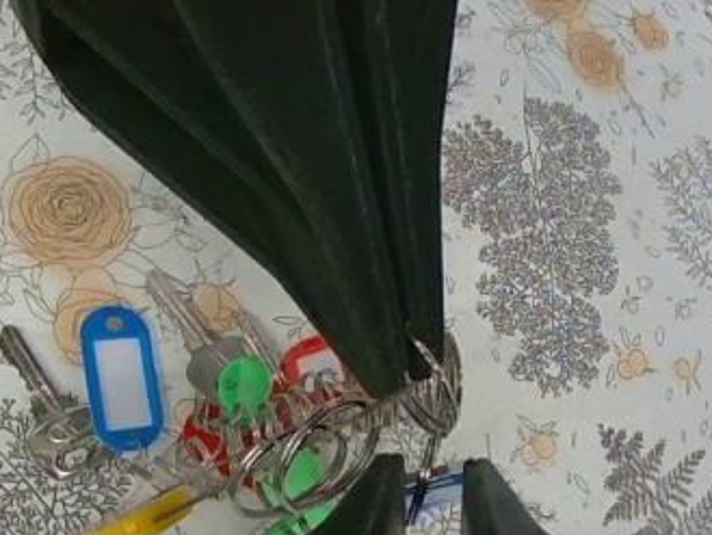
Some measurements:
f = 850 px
1. Once the photo is flipped left to right, which side of the frame holds the blue tag at (117,347), left or right?
(A) right (B) left
A
2. If you stood in front of the camera looking at it, would the blue tag at (117,347) be on your left?
(A) yes (B) no
B
